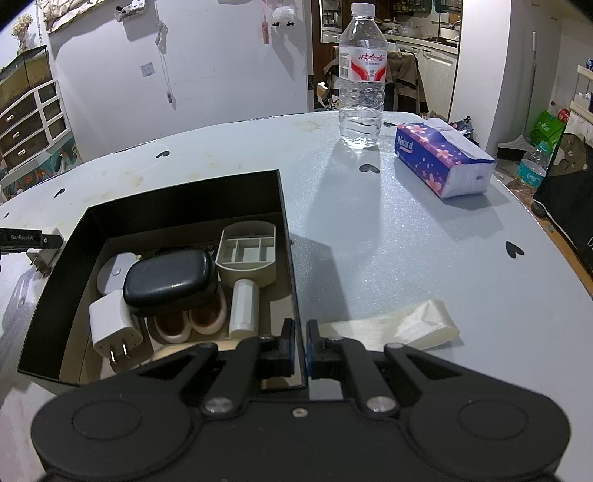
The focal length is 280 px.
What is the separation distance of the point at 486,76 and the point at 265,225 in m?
1.680

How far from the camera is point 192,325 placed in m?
0.189

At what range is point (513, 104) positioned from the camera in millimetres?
1044

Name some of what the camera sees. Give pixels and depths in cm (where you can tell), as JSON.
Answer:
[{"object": "clear water bottle", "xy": [361, 89]}, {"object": "white cylinder", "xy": [245, 308], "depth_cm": 18.5}, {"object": "dark oval case", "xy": [171, 282], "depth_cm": 17.8}, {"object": "open black cardboard box", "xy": [178, 193], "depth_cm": 21.8}]

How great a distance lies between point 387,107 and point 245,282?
119.6cm

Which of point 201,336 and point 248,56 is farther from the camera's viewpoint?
point 248,56

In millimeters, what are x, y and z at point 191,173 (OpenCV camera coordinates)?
(-161, -121, 363)

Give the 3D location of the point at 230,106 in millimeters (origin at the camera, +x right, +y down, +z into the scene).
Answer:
(-308, -637, 1019)

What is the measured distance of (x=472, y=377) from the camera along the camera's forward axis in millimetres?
60

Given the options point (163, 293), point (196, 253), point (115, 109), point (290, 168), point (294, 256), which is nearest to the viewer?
point (163, 293)

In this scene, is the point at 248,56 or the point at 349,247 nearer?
the point at 349,247

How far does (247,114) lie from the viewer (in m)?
1.058

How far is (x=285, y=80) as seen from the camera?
3.229 ft

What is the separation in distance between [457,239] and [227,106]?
3.583ft

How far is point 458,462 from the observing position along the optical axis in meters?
0.034

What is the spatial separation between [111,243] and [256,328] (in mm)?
191

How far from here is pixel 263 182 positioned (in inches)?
8.76

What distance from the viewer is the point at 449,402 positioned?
51 millimetres
